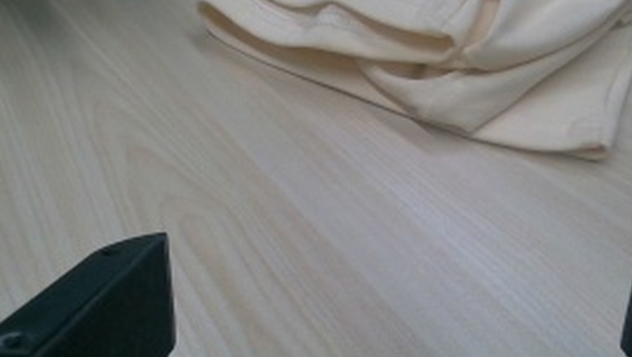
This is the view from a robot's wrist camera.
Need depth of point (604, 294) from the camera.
Estimated at 151 millimeters.
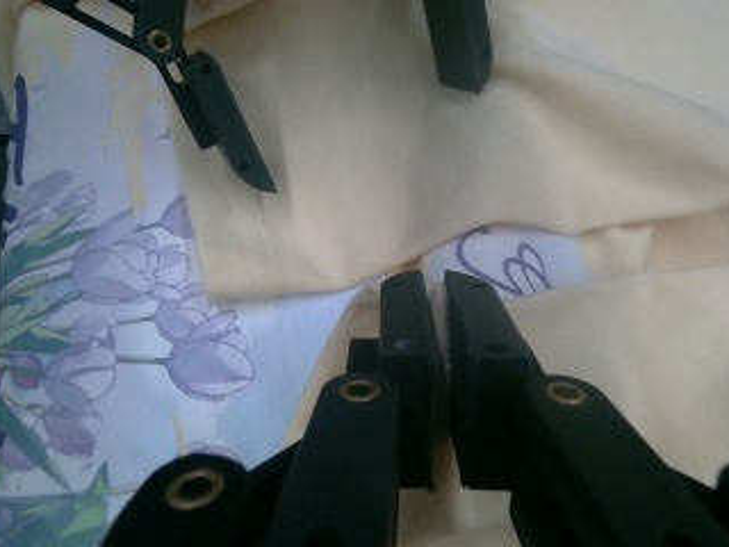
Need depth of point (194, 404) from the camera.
Estimated at 137 millimeters.
